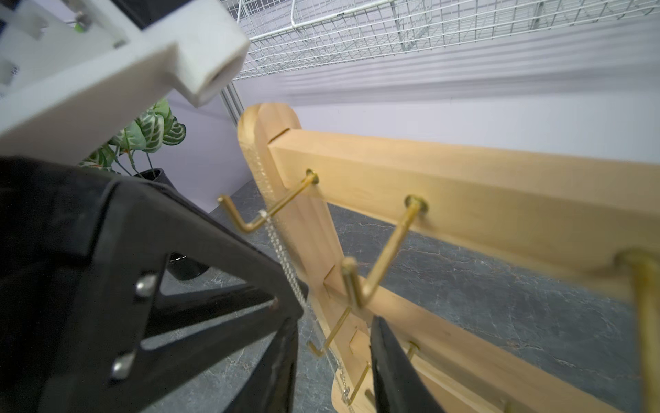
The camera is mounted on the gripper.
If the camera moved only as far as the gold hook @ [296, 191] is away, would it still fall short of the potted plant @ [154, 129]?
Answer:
yes
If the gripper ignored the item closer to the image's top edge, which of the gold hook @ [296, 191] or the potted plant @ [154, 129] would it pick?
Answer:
the gold hook
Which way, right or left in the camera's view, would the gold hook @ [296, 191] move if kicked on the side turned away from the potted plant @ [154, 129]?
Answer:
left
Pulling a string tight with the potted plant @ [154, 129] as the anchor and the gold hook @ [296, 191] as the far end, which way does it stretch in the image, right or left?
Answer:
right
